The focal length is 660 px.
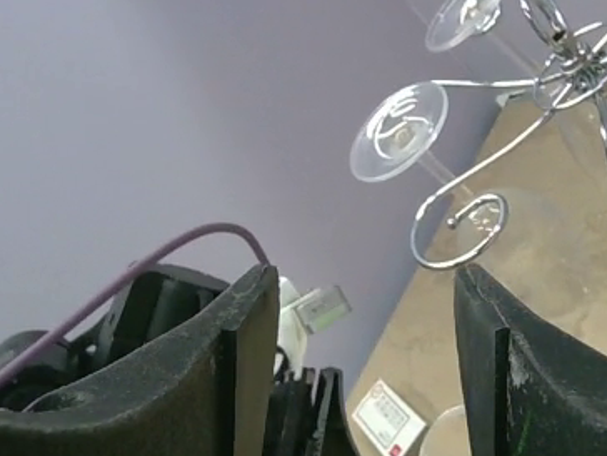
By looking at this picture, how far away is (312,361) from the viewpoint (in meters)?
0.883

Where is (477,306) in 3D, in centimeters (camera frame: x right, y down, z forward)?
(3.2, 1.4, 11.8)

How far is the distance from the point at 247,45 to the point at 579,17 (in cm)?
43.3

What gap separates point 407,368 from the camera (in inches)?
31.13

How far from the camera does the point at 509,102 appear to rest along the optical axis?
3.249ft

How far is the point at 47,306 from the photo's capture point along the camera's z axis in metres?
0.737

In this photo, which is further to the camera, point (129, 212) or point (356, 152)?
point (129, 212)

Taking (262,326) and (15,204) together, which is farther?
(15,204)

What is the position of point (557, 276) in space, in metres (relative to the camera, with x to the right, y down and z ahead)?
(0.267, 0.051, 0.667)

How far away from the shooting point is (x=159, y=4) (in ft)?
2.612

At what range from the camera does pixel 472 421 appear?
12.5 cm

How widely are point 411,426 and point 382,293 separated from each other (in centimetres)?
28.3

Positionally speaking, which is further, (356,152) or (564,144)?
(564,144)

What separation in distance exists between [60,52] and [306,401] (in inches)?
20.21

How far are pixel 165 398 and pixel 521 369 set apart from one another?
46 millimetres

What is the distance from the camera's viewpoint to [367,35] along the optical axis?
93.2 centimetres

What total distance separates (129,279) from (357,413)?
413mm

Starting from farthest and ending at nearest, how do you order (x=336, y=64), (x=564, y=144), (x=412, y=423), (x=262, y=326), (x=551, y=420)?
1. (x=336, y=64)
2. (x=564, y=144)
3. (x=412, y=423)
4. (x=262, y=326)
5. (x=551, y=420)

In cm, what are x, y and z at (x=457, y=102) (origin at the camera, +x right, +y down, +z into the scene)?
(24.3, -19.6, 100.7)

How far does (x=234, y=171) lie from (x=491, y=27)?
1.650 ft

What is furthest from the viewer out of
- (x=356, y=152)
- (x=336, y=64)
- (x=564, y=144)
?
(x=336, y=64)

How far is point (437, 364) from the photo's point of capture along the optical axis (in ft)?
2.472

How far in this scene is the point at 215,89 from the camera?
0.828 meters
